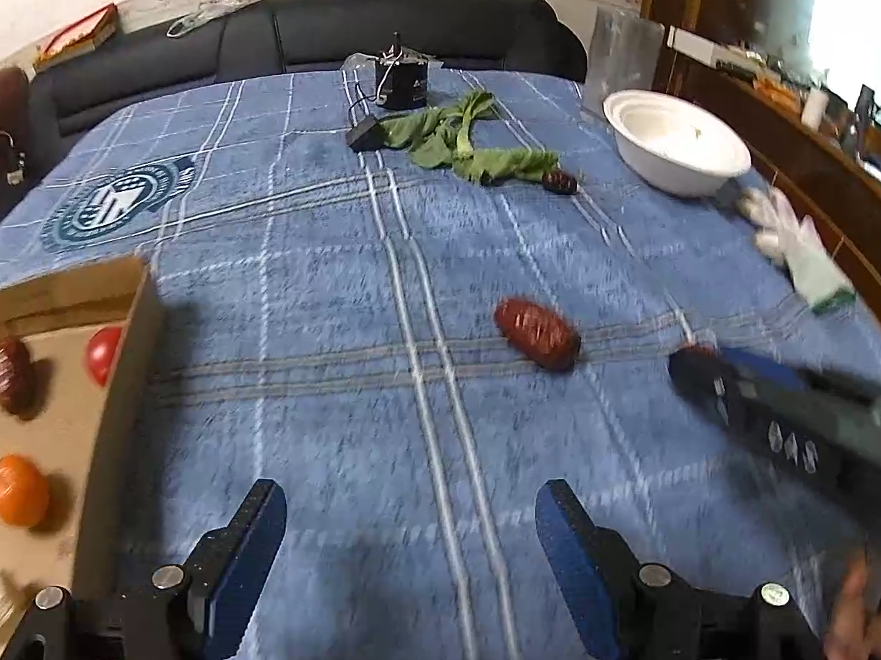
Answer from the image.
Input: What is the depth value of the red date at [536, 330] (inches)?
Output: 7.6
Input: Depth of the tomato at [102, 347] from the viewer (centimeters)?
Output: 17.0
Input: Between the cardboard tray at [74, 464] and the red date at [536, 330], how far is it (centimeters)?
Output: 22.1
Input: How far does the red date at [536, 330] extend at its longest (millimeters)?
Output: 45
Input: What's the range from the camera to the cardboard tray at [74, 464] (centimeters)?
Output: 15.7
